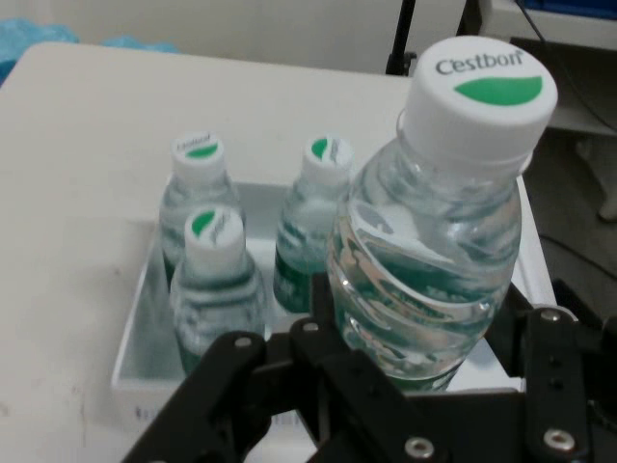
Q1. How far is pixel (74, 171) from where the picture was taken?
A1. 59.7 centimetres

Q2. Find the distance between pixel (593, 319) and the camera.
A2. 119.4 centimetres

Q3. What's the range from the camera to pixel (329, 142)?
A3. 36.4 centimetres

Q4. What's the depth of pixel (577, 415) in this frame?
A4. 10.1 centimetres

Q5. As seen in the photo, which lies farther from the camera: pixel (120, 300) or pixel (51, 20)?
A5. pixel (51, 20)

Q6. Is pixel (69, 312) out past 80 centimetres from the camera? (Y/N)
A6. N

